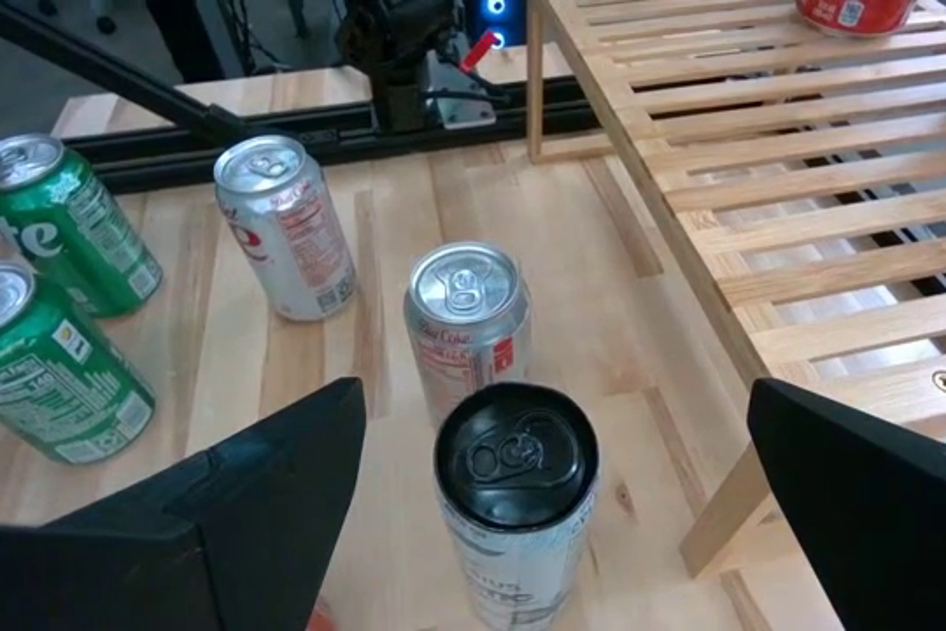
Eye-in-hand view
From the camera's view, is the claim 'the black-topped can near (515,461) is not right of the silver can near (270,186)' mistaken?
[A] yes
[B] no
A
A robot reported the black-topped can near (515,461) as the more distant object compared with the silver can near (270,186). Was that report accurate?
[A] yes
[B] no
B
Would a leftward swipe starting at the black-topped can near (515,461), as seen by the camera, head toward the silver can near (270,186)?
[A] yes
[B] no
A
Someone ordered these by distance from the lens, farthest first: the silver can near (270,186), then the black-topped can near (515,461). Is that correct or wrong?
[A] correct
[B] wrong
A
